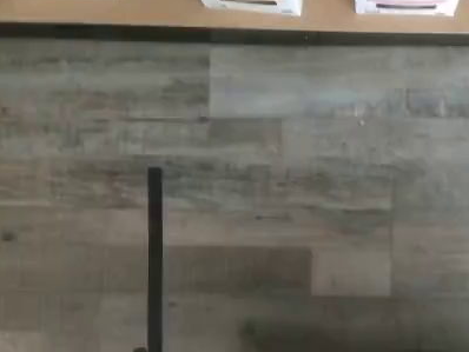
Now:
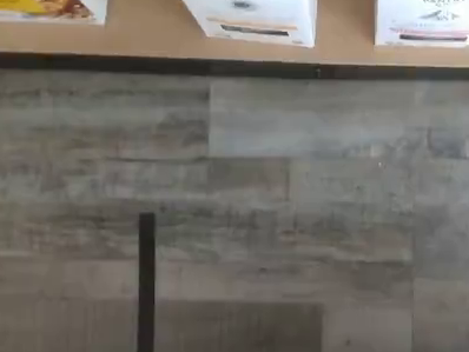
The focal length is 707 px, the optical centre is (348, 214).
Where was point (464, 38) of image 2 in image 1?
[434, 6]
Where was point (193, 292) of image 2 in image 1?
[197, 237]
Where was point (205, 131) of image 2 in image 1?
[206, 94]
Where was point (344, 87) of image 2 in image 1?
[331, 53]
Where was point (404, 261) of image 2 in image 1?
[385, 210]
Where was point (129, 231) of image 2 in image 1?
[139, 183]
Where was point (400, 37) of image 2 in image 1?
[376, 5]
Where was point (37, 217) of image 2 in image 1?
[57, 171]
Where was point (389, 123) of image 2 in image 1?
[371, 85]
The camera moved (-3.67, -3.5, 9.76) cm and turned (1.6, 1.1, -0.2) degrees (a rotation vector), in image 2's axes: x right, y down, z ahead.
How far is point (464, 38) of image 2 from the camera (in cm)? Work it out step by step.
In image 1: (434, 6)
Lens distortion: small
Corrected for the turn = (434, 6) rotated by (-1.6, -1.1, 0.2) degrees = (420, 28)
Parallax in x = 420 - 464 = -44 px
Pixels from centre = 420 - 348 = 72 px
Depth = (focal length * move right - pixels from centre * move ahead) / parallax = (707 * (-3.67) - 72 * 9.76) / (-44) = (-2594.69 - 702.72) / (-44) = -3297.41 / (-44) = 74.9 cm
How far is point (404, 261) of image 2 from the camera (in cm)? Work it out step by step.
In image 1: (385, 210)
Lens distortion: small
Corrected for the turn = (385, 210) rotated by (-1.6, -1.1, 0.2) degrees = (371, 230)
Parallax in x = 371 - 404 = -33 px
Pixels from centre = 371 - 348 = 23 px
Depth = (focal length * move right - pixels from centre * move ahead) / parallax = (707 * (-3.67) - 23 * 9.76) / (-33) = (-2594.69 - 224.48) / (-33) = -2819.17 / (-33) = 85.4 cm
